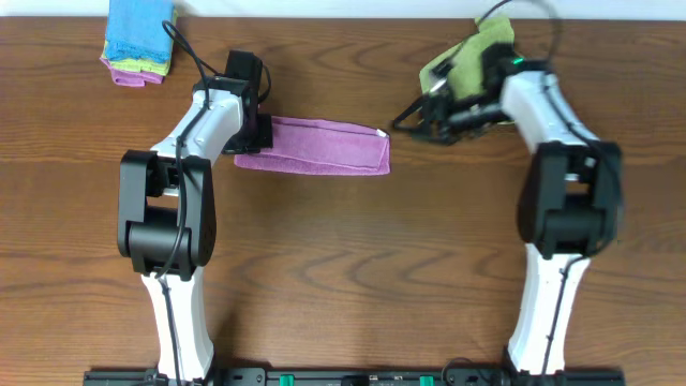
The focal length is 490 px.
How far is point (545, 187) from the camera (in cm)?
55.6
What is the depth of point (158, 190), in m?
0.567
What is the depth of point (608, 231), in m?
0.571
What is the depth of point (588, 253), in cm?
58.5
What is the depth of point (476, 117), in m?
0.808
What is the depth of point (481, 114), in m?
0.813
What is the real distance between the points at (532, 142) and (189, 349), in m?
0.524
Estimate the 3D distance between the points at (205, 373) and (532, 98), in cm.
58.3
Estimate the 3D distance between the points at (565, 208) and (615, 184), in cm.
6.1
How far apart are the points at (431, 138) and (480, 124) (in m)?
0.116
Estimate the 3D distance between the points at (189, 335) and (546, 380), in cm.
48.4
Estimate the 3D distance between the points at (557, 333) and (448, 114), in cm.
36.8
